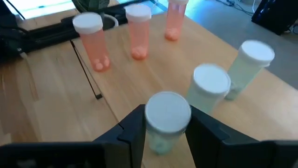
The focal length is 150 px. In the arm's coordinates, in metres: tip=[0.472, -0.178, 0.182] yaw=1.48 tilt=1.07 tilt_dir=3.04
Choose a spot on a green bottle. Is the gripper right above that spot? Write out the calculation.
Green bottle: pixel (166, 120)
Where the gripper would land: (166, 110)
Gap right in the image ≈ -0.002 m
Gap up in the image ≈ -0.017 m
Image right, in the arm's axes = (cos(yaw), sin(yaw)) = (cos(1.48), sin(1.48)) = (0.091, 0.996)
Image up, in the arm's axes = (-sin(yaw), cos(yaw)) = (-0.996, 0.091)
Move = gap right * image right + gap up * image up = -0.002 * (0.091, 0.996) + (-0.017) * (-0.996, 0.091) = (0.017, -0.004) m
Goal = tip + move = (0.472, -0.178) + (0.017, -0.004) = (0.489, -0.182) m
Length of the move = sqrt(0.017^2 + (-0.004)^2) = 0.017 m
Lined up (within 0.02 m)? 0.017 < 0.02, so yes
